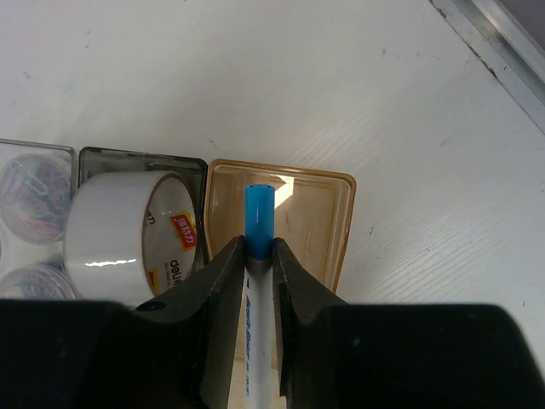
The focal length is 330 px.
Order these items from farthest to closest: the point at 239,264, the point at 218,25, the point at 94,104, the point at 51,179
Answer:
1. the point at 94,104
2. the point at 218,25
3. the point at 51,179
4. the point at 239,264

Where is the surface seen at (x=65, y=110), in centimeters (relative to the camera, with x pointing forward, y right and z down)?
(26.5, -16.6, -8.0)

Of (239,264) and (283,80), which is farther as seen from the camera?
(283,80)

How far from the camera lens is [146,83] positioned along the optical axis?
0.828ft

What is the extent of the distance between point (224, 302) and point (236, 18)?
22.1 cm

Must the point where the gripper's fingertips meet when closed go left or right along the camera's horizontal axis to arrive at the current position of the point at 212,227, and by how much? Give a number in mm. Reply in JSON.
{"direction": "left", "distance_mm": 29}

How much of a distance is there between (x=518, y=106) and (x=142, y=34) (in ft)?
0.879

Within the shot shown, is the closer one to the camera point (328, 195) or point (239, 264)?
point (239, 264)

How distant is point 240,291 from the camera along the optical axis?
0.125m

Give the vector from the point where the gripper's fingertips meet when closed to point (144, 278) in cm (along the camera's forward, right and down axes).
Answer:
(2.7, -6.2, 2.0)

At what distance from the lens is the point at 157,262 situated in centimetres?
24.6

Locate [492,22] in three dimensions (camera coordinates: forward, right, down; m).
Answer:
(0.216, 0.144, -0.123)

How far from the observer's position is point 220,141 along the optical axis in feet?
0.813

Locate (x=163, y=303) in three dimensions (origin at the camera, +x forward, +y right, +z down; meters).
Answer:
(0.078, -0.025, 0.022)

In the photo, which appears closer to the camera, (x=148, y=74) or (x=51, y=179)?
(x=51, y=179)

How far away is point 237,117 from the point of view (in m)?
0.244

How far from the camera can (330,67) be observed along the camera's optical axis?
23.0 cm

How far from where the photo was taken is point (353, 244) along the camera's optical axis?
0.240m

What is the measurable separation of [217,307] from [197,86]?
208 mm

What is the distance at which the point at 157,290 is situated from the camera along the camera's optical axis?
0.227m

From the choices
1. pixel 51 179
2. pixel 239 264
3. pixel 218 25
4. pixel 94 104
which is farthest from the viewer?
pixel 94 104

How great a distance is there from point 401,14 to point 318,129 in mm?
92

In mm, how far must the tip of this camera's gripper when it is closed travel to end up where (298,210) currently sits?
98

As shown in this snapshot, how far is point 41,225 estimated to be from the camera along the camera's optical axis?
0.220 m

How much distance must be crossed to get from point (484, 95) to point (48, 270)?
31.1 cm

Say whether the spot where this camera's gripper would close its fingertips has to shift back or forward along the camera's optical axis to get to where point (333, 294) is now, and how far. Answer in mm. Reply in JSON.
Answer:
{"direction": "back", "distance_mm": 63}

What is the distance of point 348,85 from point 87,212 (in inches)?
7.21
